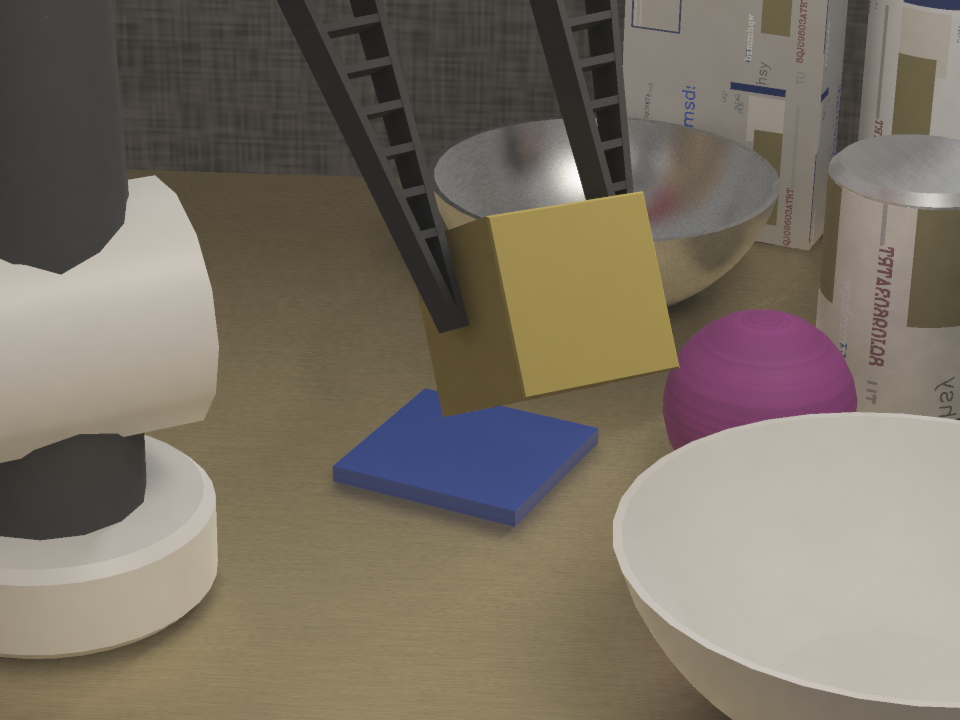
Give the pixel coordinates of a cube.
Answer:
(552, 304)

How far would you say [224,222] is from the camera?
1213 mm

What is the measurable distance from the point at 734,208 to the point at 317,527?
31.1cm

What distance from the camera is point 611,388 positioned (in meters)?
1.054

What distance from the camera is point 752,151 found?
3.801 ft

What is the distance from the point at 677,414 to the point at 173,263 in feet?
0.689

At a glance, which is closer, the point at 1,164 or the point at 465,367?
the point at 465,367

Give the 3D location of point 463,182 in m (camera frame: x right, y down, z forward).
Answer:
(-0.008, -0.082, 1.162)

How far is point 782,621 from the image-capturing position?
0.872 metres

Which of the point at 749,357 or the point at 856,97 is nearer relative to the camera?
the point at 749,357

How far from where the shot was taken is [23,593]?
84.0cm

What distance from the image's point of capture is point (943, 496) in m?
0.893

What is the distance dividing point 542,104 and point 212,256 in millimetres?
432

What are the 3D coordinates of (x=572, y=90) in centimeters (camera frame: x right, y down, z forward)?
(2.0, -5.7, 53.1)

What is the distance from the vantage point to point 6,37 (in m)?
0.795

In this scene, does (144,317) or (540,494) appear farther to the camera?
(540,494)

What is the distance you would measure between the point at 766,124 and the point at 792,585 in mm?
350

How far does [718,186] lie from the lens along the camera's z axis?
1172 millimetres
